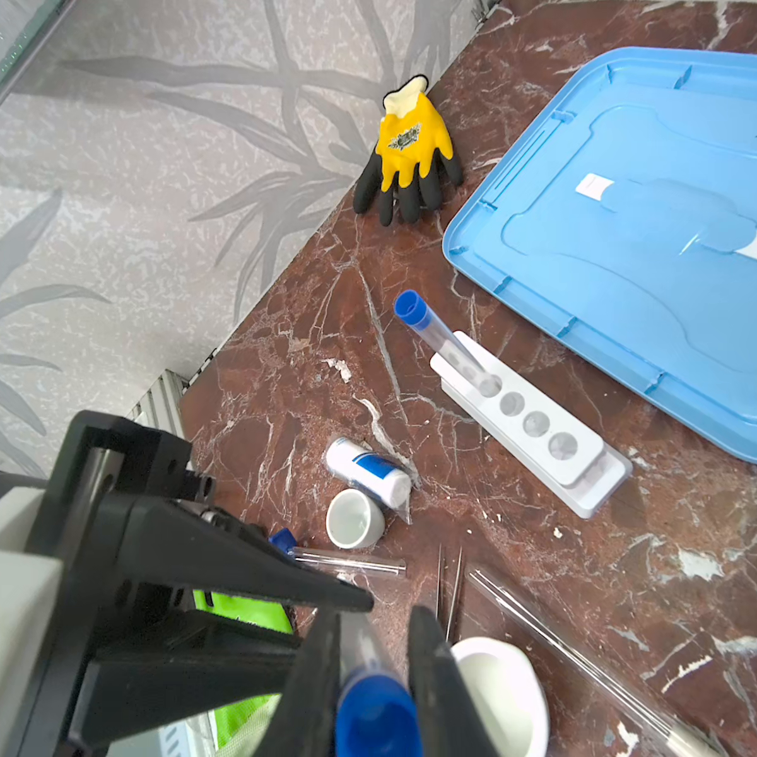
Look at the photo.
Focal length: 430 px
I'd like the distance from the camera to the bottle near (369,471). 370 mm
Quick one: is the cup near (353,513) under 63 mm wide? (yes/no) yes
Which of the cup near (353,513) or the long tube near (651,716) is the shorter distance from the camera? the long tube
